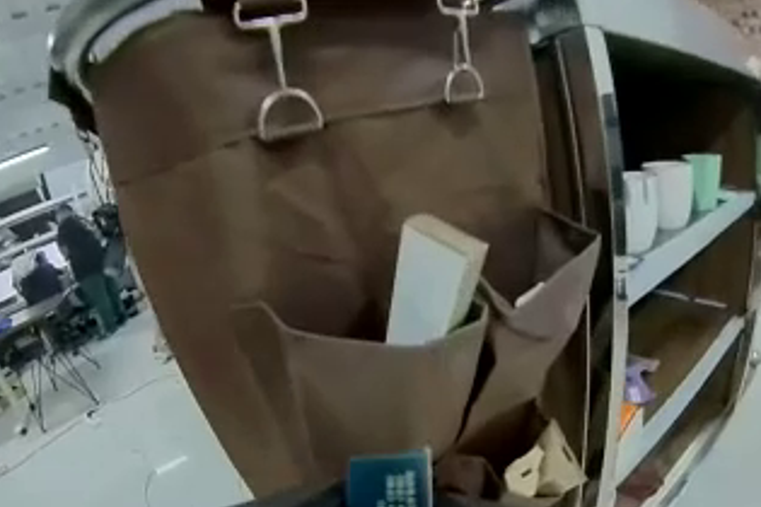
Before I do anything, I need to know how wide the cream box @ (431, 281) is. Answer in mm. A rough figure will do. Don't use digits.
thirty-three millimetres

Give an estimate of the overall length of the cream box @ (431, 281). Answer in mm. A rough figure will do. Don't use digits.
forty-nine millimetres

